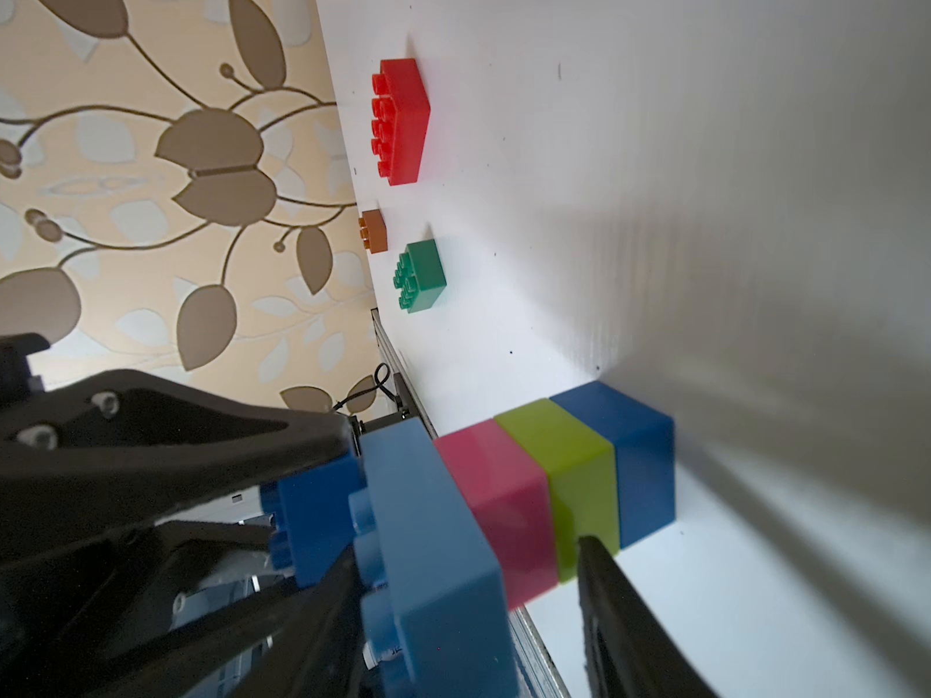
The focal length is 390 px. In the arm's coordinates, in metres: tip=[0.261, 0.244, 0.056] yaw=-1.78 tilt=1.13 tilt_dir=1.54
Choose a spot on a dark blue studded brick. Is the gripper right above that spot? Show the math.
Dark blue studded brick: at (313, 513)
Going straight down, the gripper lands at: (637, 480)
Gap right in the picture ≈ -0.037 m
Gap up in the picture ≈ -0.009 m
Picture right, in the arm's axes = (cos(yaw), sin(yaw)) = (cos(-1.78), sin(-1.78)) = (-0.208, -0.978)
Picture up, in the arm's axes = (-sin(yaw), cos(yaw)) = (0.978, -0.208)
Move = gap right × picture right + gap up × picture up = -0.037 × (-0.208, -0.978) + (-0.009) × (0.978, -0.208) = (-0.001, 0.038) m
New position = tip + move = (0.261, 0.244) + (-0.001, 0.038) = (0.260, 0.282) m
Length of the move = √((-0.001)² + 0.038²) = 0.038 m
Lined up (within 0.02 m)? 0.038 ≥ 0.02, so no
